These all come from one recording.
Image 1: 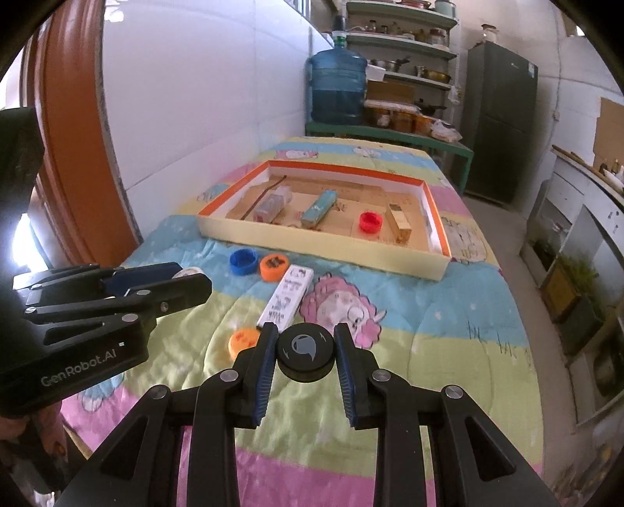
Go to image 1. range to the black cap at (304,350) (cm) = 10.8
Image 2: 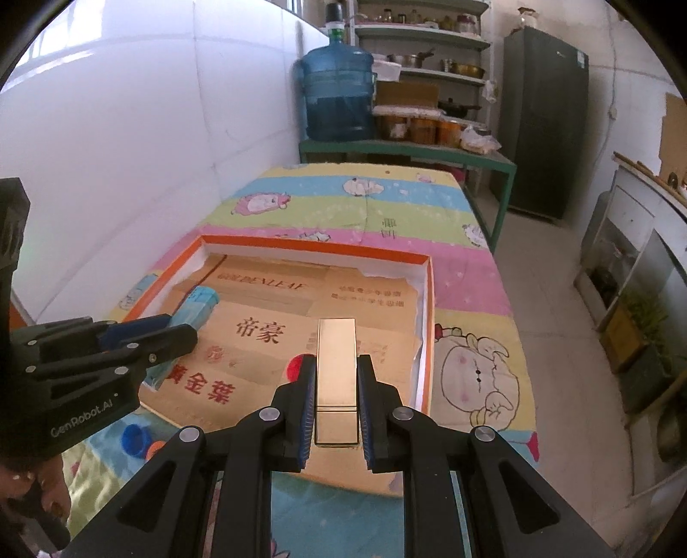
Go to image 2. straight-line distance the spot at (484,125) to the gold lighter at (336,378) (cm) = 208.5
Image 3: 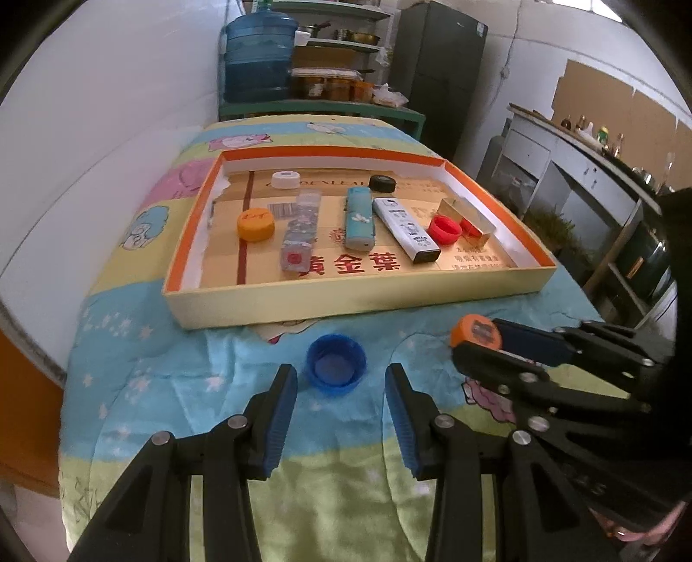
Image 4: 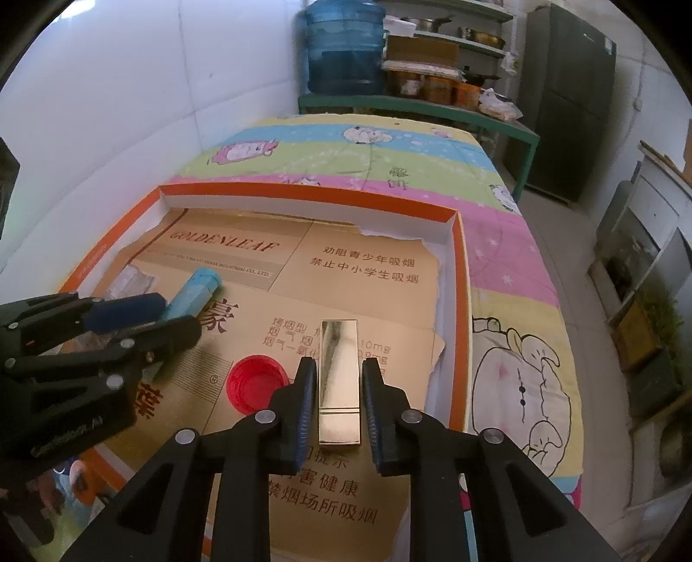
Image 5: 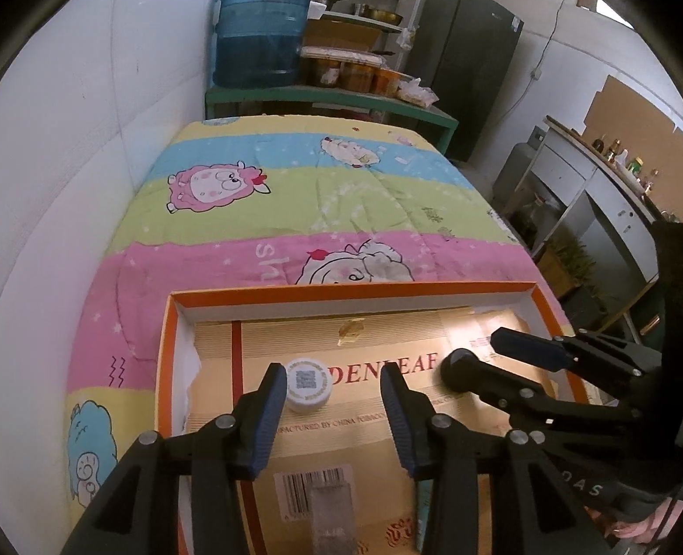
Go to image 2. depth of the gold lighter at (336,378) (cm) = 10.9
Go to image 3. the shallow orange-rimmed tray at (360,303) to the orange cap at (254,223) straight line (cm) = 10.2
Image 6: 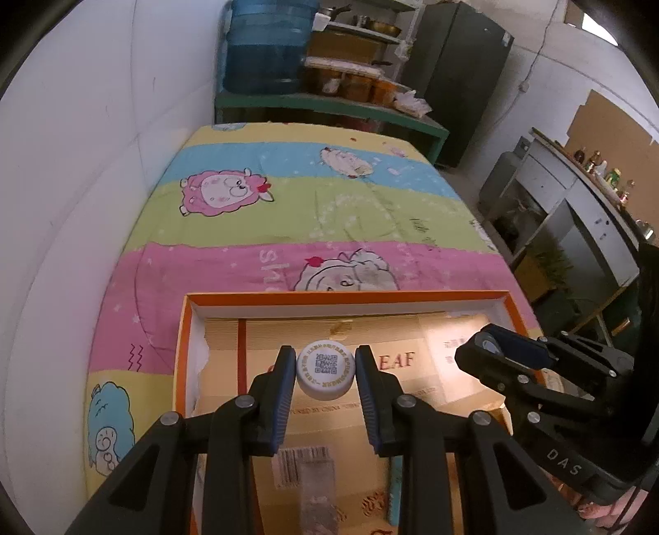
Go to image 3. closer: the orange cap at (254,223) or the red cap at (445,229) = orange cap
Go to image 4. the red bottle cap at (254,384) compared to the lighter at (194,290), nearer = red bottle cap
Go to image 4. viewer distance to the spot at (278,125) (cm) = 45.8
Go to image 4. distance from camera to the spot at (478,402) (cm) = 12.1
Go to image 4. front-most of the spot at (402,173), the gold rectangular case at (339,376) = gold rectangular case at (339,376)
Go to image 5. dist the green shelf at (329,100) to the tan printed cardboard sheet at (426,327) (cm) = 73.5
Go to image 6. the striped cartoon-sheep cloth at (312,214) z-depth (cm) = 27.3
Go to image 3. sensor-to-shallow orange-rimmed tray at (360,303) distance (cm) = 15.2
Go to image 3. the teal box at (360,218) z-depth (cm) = 20.4
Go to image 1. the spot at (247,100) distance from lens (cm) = 48.5
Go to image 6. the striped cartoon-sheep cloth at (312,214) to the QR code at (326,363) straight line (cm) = 19.4
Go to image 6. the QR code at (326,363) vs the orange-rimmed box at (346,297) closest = QR code
